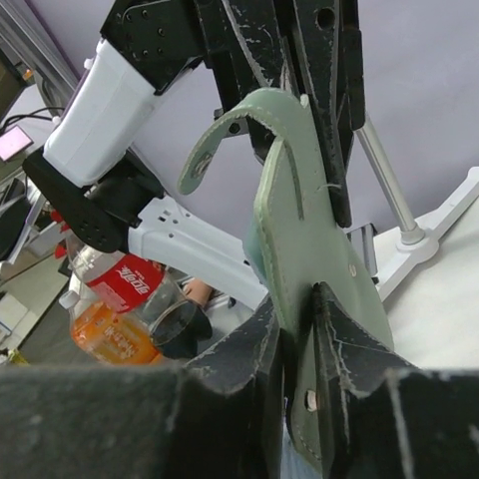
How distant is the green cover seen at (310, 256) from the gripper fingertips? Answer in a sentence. I'd put it at 0.018 meters.
